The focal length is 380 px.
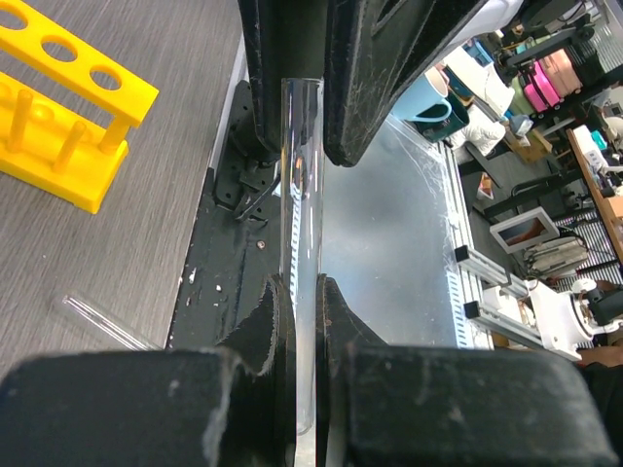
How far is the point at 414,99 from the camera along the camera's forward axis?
0.755 metres

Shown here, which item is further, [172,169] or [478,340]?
[478,340]

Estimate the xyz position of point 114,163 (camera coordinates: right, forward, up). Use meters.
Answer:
(-0.176, 0.337, 0.064)

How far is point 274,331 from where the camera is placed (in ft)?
0.294

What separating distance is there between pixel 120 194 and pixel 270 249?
0.540ft

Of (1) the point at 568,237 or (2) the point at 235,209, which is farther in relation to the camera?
(1) the point at 568,237

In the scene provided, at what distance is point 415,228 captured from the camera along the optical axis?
0.675 m

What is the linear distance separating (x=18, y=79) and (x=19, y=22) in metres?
0.065

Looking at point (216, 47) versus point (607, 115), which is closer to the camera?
point (216, 47)

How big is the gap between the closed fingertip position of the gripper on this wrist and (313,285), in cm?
1.9

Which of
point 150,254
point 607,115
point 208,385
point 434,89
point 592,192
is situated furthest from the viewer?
point 607,115

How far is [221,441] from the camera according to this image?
0.034 metres

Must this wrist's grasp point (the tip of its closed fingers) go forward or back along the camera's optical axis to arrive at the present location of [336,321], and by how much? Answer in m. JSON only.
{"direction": "back", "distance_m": 0.053}

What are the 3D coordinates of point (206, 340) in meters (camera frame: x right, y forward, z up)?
(-0.097, 0.349, -0.096)

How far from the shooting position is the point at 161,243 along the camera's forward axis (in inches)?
13.96

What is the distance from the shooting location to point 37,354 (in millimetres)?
263

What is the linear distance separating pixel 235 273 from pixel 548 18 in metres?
0.392

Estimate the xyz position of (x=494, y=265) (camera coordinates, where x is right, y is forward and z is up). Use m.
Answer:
(0.379, 0.790, -0.061)

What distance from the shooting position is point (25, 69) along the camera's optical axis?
332 millimetres

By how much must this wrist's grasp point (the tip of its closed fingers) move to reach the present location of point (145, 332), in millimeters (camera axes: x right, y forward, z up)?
(-135, 167, -62)

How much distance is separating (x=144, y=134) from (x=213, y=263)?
5.87 inches

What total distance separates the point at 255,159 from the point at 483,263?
527 mm

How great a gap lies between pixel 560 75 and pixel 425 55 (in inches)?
166.72

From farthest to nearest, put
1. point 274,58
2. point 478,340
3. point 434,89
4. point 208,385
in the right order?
point 434,89, point 478,340, point 274,58, point 208,385

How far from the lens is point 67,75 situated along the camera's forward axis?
256mm

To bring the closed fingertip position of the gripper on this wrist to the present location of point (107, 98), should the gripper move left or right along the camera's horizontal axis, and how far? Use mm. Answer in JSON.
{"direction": "left", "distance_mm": 143}

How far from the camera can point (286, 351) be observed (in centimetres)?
8.0
